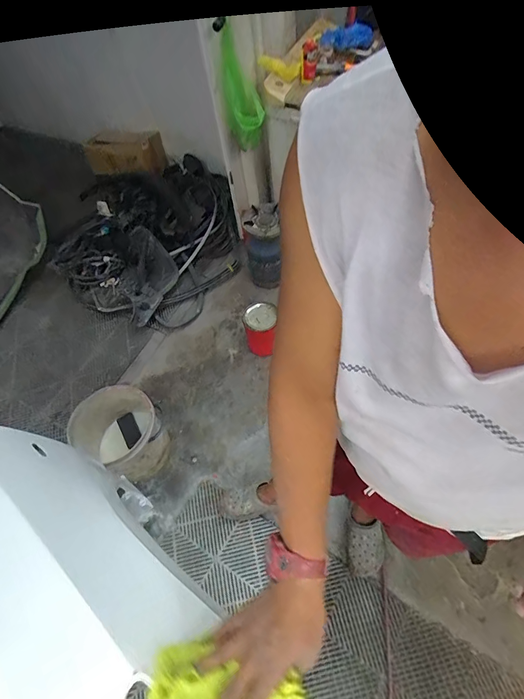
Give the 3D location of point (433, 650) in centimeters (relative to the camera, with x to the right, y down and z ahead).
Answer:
(52.3, 91.3, 114.3)

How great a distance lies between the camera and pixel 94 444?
1.36 m

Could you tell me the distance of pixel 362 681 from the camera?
1121 mm

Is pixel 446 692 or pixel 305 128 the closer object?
pixel 305 128

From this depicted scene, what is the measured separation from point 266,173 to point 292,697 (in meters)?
1.87

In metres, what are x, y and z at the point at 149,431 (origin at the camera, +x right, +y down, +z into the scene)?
(-0.390, 0.282, 1.301)

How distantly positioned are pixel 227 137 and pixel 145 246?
2.489 ft

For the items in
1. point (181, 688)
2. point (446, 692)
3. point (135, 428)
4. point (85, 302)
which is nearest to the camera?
point (181, 688)

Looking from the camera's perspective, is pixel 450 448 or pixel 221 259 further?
pixel 221 259

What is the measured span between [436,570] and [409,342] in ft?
4.22

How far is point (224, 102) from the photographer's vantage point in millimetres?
1421

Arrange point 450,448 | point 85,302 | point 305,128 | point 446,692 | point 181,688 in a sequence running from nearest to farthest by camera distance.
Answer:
point 305,128 → point 450,448 → point 181,688 → point 446,692 → point 85,302

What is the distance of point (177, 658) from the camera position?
0.44m

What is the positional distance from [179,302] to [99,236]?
0.72m

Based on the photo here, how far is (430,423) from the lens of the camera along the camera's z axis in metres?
0.35

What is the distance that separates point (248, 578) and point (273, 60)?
1895 millimetres

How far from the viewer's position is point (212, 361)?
1.77 m

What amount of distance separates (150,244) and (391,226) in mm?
2012

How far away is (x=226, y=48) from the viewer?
1337 mm

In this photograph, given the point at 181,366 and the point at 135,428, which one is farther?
the point at 181,366

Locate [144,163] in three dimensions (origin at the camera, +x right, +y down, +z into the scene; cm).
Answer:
(-76.3, -120.7, 244.7)

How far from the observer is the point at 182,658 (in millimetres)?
441

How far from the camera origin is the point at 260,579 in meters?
1.27
